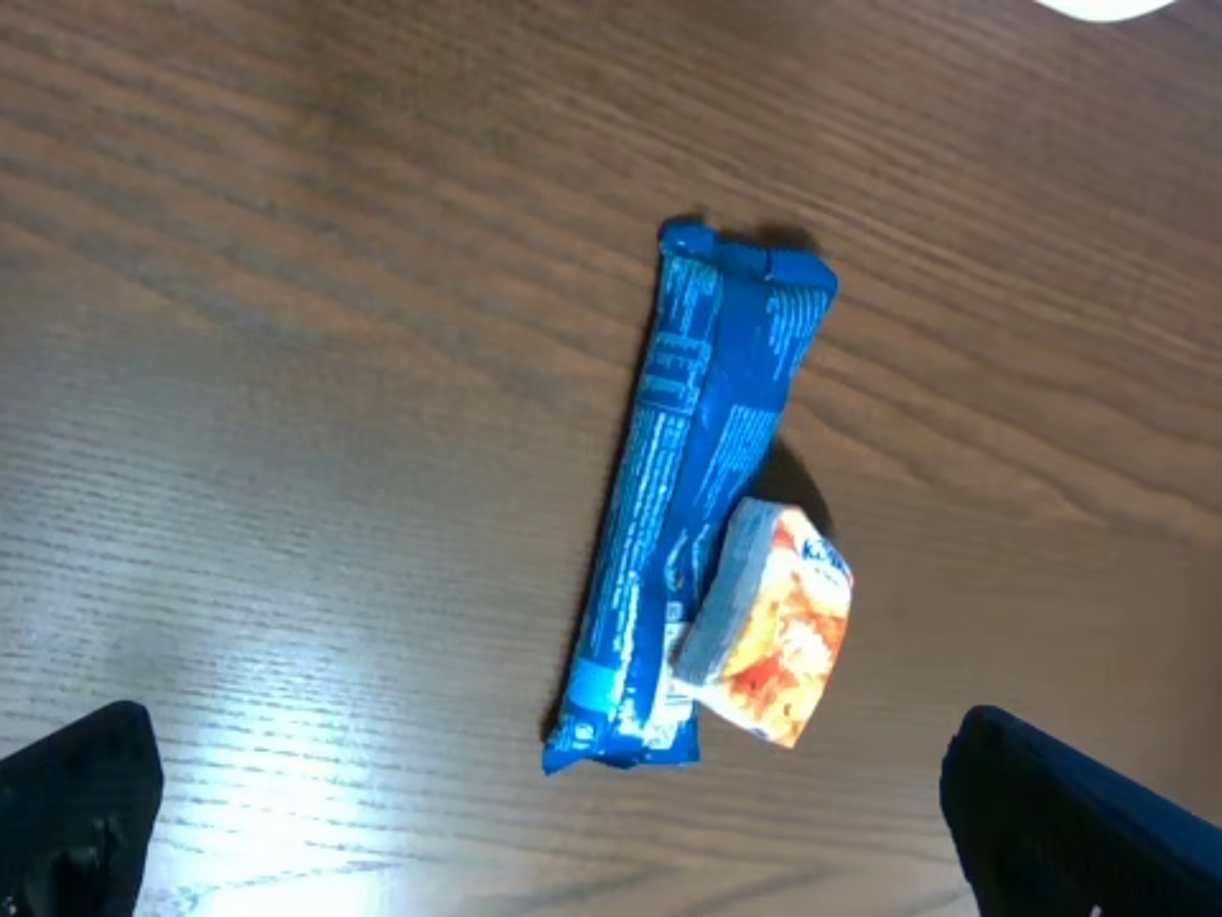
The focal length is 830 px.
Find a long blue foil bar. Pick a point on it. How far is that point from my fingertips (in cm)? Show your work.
Where the fingertips would meet: at (538, 753), depth ≈ 9.5 cm
Long blue foil bar: at (747, 294), depth ≈ 27.1 cm
Ahead = object depth − fingertip depth = 27.1 − 9.5 = 17.6 cm
Right of the fingertips ≈ 6.7 cm
Down from the fingertips ≈ -8.8 cm
Distance = √(ahead² + right² + down²) = √(17.6² + 6.7² + (-8.8)²) = 20.8 cm
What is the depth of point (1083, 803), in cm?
7.2
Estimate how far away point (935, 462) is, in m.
0.335
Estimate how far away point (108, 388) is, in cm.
24.7
